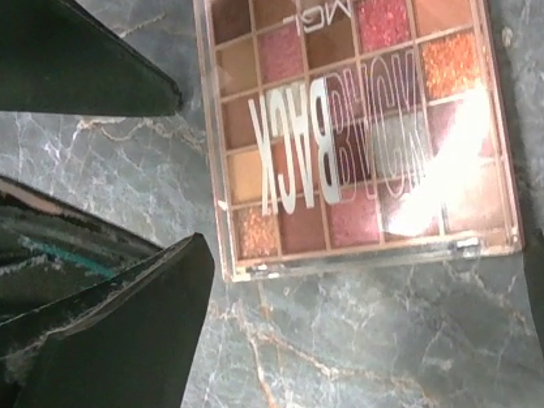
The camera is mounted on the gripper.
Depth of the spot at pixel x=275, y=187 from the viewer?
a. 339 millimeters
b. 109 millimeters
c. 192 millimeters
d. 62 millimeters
c. 192 millimeters
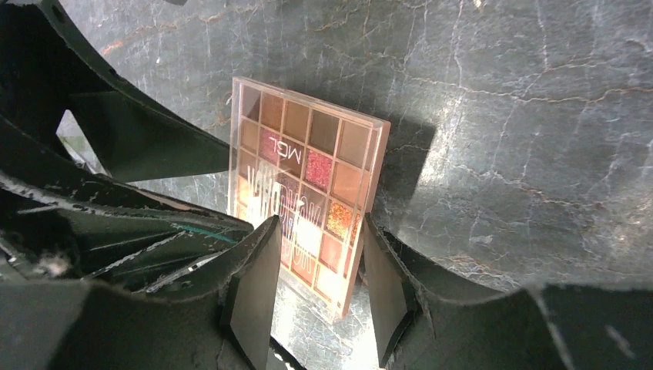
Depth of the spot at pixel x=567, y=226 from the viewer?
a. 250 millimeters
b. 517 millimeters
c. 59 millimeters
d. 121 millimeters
d. 121 millimeters
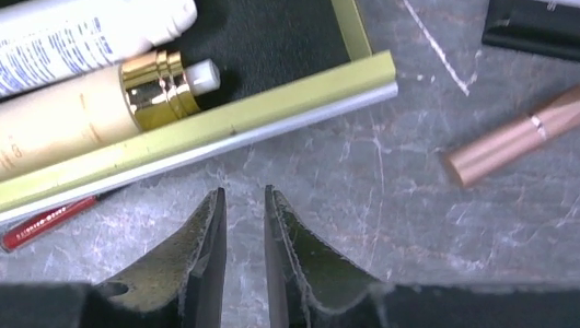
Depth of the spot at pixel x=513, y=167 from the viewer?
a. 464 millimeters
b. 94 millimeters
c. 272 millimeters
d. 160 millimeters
c. 272 millimeters
